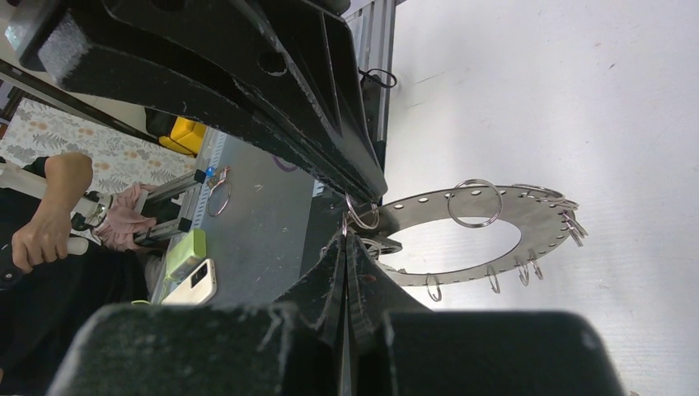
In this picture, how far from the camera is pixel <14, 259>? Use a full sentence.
In this image, the depth of pixel <14, 259> is roughly 75.8cm.
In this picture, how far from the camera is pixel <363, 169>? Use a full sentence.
In this image, the depth of pixel <363, 169> is roughly 15.7cm.
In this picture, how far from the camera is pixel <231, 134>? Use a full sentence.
In this image, the depth of pixel <231, 134> is roughly 13.1cm.
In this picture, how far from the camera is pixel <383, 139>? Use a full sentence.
In this image, the depth of pixel <383, 139> is roughly 52.7cm.
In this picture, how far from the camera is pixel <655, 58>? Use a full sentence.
In this image, the depth of pixel <655, 58> is roughly 33.9cm.
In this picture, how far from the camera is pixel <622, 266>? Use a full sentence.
In this image, the depth of pixel <622, 266> is roughly 29.1cm.
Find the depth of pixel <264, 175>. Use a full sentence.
Along the camera's viewing axis, pixel <264, 175> is 68.9cm out.
